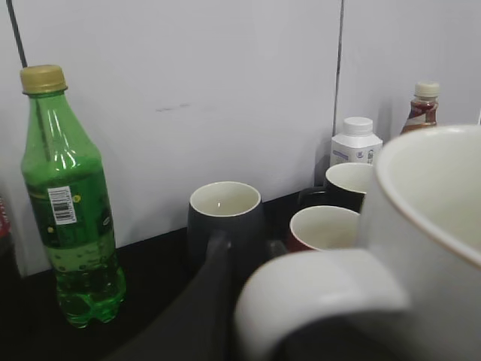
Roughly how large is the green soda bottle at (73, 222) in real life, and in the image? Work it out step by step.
Actual span: about 22.6 cm
Opposite edges: (41, 65), (93, 318)
Span in pixels = sqrt((93 - 41)^2 + (318 - 65)^2) = 258 px
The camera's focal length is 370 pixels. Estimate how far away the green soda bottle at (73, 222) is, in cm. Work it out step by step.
Distance from the camera = focal length * actual span / span in pixels = 370 * 22.6 / 258 = 32.4 cm
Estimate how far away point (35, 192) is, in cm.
29.4
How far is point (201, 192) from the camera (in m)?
0.42
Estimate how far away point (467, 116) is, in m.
0.73
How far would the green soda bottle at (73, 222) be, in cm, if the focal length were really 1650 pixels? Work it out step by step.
Distance from the camera = focal length * actual span / span in pixels = 1650 * 22.6 / 258 = 144.5 cm
